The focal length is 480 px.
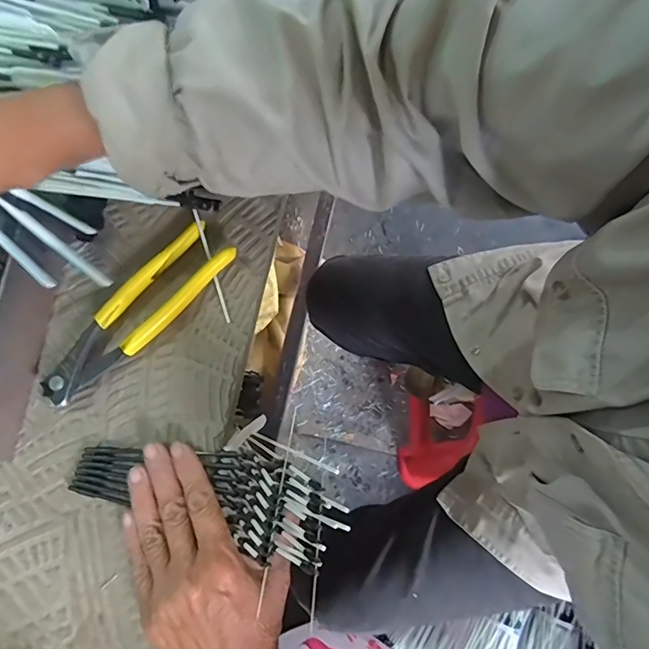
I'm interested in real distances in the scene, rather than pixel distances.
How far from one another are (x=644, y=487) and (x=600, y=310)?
9.1 cm

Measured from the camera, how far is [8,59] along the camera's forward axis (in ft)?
0.943

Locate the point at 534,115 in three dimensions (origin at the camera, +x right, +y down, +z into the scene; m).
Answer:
(0.096, -0.096, 0.218)

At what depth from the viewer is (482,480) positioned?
1.741ft

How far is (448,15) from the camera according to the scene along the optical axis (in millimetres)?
217

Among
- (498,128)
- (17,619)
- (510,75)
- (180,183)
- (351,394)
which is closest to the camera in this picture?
(510,75)

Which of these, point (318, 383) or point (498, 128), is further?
point (318, 383)

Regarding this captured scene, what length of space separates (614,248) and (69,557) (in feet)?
1.226

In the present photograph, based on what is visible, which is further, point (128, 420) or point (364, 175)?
point (128, 420)

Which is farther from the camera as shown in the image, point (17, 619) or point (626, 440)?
point (17, 619)

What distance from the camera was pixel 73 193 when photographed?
33.9 cm

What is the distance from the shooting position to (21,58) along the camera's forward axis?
0.940ft

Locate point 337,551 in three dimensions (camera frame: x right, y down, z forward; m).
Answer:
(0.014, 0.256, 0.540)

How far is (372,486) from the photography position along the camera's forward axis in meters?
1.097

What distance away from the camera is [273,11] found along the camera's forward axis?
23.0 centimetres

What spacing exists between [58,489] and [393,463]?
2.863 feet

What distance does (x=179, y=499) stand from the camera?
31.0cm

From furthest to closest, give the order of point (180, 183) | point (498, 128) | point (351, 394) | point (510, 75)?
point (351, 394) > point (180, 183) > point (498, 128) > point (510, 75)

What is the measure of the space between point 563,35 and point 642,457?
0.195 meters

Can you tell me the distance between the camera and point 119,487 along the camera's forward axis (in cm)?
32.5

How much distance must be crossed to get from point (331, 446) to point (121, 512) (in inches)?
32.25

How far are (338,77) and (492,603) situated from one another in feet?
1.701

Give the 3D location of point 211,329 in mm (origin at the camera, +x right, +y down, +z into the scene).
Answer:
(-83, 4, 350)
